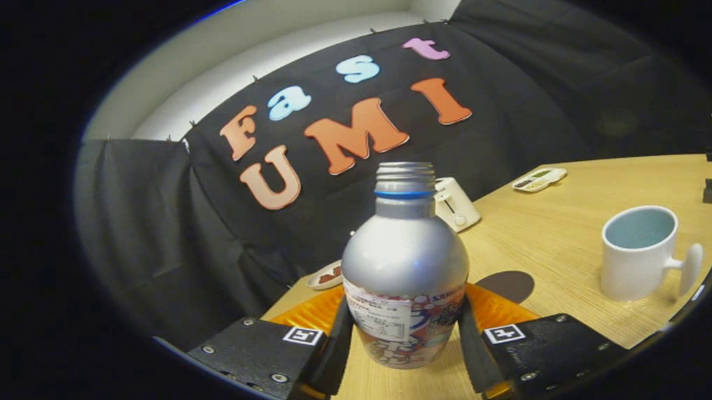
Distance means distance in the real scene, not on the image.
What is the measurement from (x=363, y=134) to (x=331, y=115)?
0.496 feet

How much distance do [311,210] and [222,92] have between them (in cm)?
91.4

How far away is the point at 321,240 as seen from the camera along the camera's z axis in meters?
0.852

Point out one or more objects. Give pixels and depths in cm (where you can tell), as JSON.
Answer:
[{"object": "round dark brown coaster", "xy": [510, 284], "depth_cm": 21.1}, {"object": "small dish", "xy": [325, 275]}, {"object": "wooden table", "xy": [560, 237], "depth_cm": 21.4}, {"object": "silver metal bottle", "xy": [404, 258], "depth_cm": 8.2}, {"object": "white boxy appliance", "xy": [455, 203], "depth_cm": 48.0}, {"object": "white cup", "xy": [638, 252]}]

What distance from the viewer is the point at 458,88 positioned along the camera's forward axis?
0.653 metres

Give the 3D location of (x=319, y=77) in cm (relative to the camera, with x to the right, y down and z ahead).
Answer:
(-16.4, -54.1, 76.6)

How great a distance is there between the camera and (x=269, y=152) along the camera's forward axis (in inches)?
33.44

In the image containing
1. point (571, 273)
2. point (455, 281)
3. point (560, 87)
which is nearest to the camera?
point (455, 281)

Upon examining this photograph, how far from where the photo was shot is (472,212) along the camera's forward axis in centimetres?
46.9

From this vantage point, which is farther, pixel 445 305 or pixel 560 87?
pixel 560 87

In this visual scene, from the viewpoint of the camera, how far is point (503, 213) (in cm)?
41.6

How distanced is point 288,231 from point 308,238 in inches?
3.67

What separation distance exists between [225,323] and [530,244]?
103.6 centimetres

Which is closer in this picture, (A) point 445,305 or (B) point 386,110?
(A) point 445,305

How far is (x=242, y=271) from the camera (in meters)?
0.851

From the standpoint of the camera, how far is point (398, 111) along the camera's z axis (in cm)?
71.7

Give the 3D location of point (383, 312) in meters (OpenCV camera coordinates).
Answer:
(0.009, 0.054, 0.085)

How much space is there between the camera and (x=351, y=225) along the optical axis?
815mm
